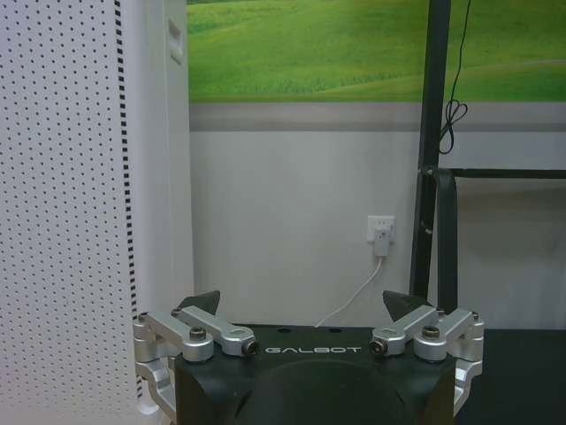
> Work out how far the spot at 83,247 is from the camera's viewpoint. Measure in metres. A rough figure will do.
About 0.59 metres.
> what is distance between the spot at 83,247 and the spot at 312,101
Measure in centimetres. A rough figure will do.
Around 73 centimetres.
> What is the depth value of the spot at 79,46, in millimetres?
I'd estimate 538 millimetres.
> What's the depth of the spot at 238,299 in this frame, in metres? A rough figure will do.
Approximately 1.14 metres.
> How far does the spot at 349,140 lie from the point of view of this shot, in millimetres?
Around 1042 millimetres.
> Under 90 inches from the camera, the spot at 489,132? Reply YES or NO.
YES
